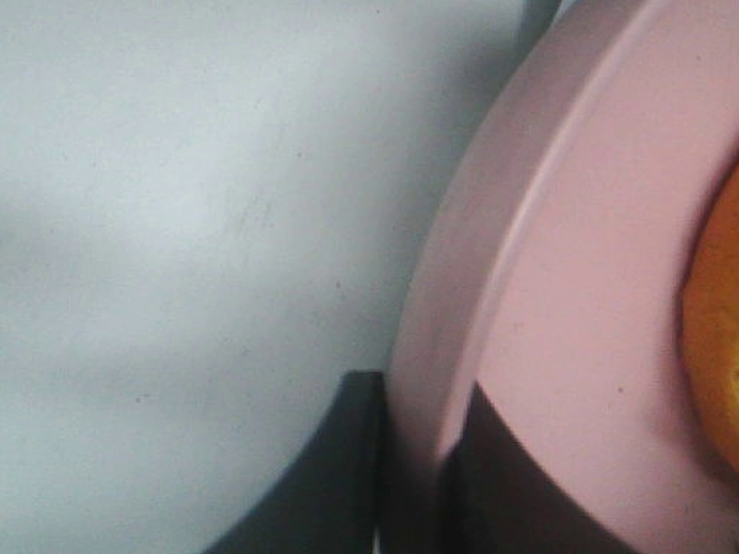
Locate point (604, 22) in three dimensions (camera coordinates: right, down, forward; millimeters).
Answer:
(30, -33, 91)

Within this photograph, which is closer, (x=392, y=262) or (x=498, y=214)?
(x=498, y=214)

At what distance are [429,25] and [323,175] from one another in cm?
5.3

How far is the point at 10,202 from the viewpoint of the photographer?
158mm

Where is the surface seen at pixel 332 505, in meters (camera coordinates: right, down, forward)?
(-0.004, 0.024, 0.079)

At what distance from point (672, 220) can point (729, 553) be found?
8.1 centimetres

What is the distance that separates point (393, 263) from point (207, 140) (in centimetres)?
6.9

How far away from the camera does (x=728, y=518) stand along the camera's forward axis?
0.169 meters

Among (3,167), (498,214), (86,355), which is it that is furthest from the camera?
(86,355)

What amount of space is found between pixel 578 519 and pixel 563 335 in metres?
0.065

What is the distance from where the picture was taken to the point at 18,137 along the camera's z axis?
0.155 meters

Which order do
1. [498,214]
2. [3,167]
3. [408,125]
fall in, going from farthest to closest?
[408,125] → [3,167] → [498,214]

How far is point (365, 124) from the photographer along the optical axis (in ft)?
0.655

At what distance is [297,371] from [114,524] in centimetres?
5.9

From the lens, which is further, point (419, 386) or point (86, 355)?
point (86, 355)

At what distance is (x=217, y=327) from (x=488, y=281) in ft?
0.390

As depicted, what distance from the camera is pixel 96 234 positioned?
0.558ft

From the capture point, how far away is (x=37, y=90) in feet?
0.507

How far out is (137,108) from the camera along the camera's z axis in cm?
16.6

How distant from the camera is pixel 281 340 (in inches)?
8.07

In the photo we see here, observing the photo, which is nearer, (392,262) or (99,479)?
(99,479)

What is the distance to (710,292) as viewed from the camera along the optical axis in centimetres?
14.8

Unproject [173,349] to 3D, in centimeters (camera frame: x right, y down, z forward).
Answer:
(-4.9, 1.8, 18.8)
